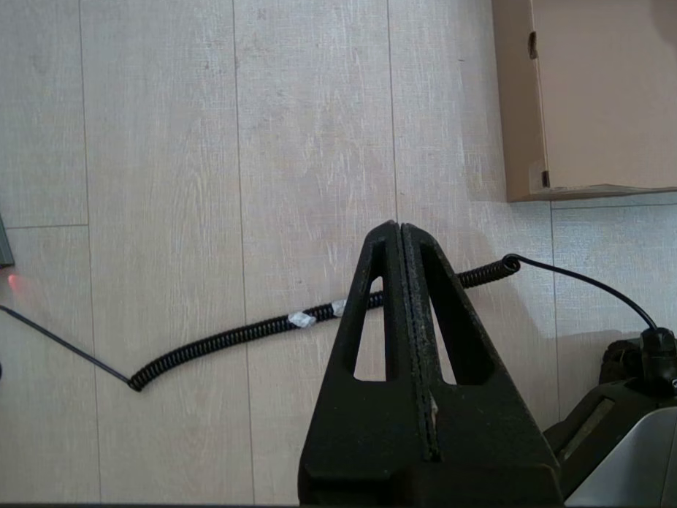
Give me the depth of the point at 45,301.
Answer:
Somewhere near 655 millimetres.
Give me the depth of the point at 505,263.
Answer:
Somewhere near 550 millimetres.
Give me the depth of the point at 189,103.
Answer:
Somewhere near 657 millimetres.
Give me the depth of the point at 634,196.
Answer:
Somewhere near 636 millimetres.
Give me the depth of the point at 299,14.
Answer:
Somewhere near 658 millimetres.
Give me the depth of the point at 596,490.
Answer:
Somewhere near 378 millimetres.
